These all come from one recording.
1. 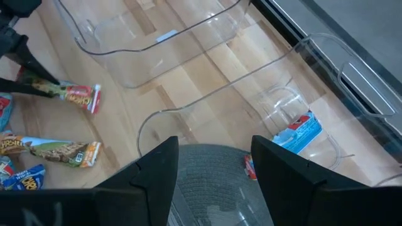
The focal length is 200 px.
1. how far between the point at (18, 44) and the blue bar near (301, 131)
38.2 cm
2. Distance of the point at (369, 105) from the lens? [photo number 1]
31.6 cm
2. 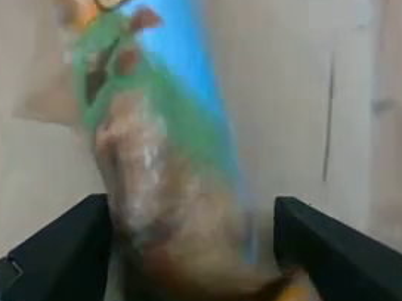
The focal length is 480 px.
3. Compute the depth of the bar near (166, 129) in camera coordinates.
9.4 cm
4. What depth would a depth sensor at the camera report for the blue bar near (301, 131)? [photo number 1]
27.5 cm
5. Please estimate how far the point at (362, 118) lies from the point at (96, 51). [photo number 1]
44.3 cm
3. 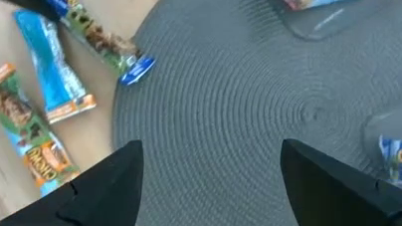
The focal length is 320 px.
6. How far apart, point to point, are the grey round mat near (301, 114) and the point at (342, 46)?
8.0 cm
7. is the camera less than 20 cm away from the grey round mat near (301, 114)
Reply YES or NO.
NO
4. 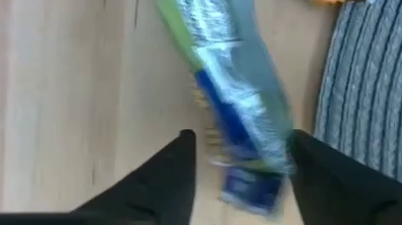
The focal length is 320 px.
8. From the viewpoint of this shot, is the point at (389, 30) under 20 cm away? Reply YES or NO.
YES
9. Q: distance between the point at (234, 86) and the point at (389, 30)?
6.6 cm
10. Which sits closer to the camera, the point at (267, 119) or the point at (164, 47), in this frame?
the point at (267, 119)
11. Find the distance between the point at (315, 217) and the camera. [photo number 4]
8.4 cm
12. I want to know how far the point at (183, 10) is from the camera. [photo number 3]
32.0 cm
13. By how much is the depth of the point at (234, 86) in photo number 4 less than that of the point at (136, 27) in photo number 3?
22.1 cm
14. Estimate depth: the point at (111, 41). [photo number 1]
35.1 cm
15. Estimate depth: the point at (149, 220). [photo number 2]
8.9 cm
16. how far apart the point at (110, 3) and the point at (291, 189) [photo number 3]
28.7 cm
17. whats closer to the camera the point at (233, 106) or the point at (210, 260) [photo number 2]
the point at (210, 260)
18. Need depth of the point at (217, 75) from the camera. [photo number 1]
33.5 cm
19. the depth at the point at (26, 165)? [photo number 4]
12.8 cm
